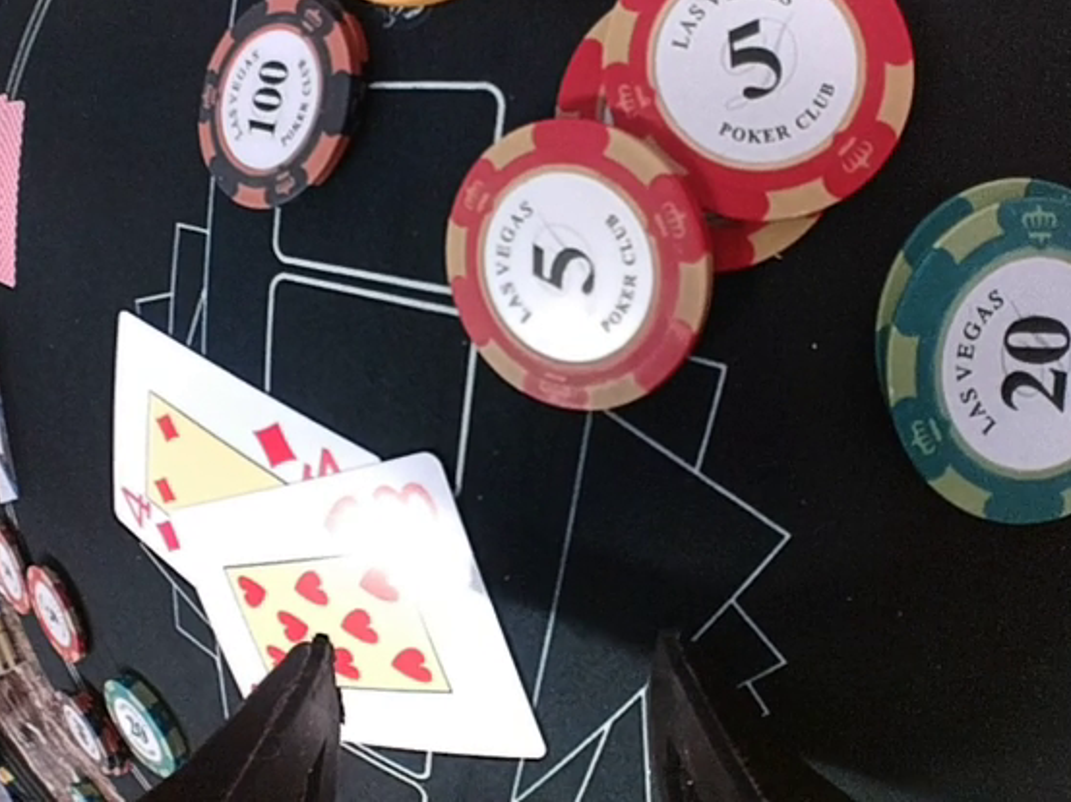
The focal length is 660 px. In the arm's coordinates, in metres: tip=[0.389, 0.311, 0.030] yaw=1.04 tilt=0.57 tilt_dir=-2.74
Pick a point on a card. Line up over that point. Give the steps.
Card: at (357, 558)
Where the gripper would land: (530, 635)
Gap right in the picture: about -0.037 m
Gap up in the picture: about 0.007 m
Picture right, in the arm's axes = (cos(yaw), sin(yaw)) = (cos(1.04), sin(1.04)) = (0.506, 0.862)
Picture up, in the arm's axes = (-sin(yaw), cos(yaw)) = (-0.862, 0.506)
Move = gap right * picture right + gap up * picture up = -0.037 * (0.506, 0.862) + 0.007 * (-0.862, 0.506) = (-0.025, -0.028) m
Target = tip + move = (0.389, 0.311) + (-0.025, -0.028) = (0.364, 0.283) m
Distance to move = sqrt((-0.025)^2 + (-0.028)^2) = 0.038 m
Already lined up (within 0.02 m)? 0.038 >= 0.02, so no
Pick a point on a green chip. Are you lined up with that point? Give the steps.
Green chip: at (1009, 322)
Where the gripper would land: (530, 635)
Gap right in the picture: about 0.065 m
Gap up in the picture: about 0.057 m
Picture right, in the arm's axes = (cos(yaw), sin(yaw)) = (cos(1.04), sin(1.04)) = (0.506, 0.862)
Picture up, in the arm's axes = (-sin(yaw), cos(yaw)) = (-0.862, 0.506)
Move = gap right * picture right + gap up * picture up = 0.065 * (0.506, 0.862) + 0.057 * (-0.862, 0.506) = (-0.016, 0.085) m
Target = tip + move = (0.389, 0.311) + (-0.016, 0.085) = (0.373, 0.396) m
Distance to move = sqrt((-0.016)^2 + 0.085^2) = 0.086 m
Lined up (within 0.02 m)? 0.086 >= 0.02, so no
